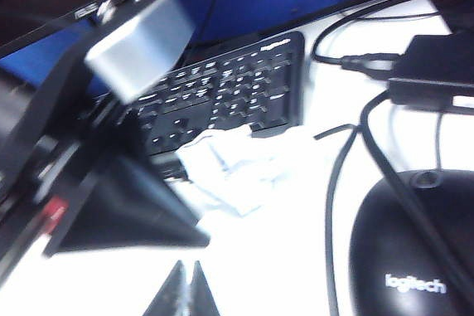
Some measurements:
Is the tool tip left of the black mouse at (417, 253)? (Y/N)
Y.
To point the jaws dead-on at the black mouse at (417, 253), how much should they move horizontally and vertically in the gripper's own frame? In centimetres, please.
Right by 8.4 cm, then down by 4.1 cm.
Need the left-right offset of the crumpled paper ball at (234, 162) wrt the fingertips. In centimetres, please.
Right by 1.4 cm.
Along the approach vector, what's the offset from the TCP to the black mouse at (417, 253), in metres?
0.038 m.
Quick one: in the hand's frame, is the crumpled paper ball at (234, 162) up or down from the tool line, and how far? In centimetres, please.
Down by 6.6 cm.
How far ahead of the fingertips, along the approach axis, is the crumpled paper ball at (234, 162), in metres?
0.125 m.
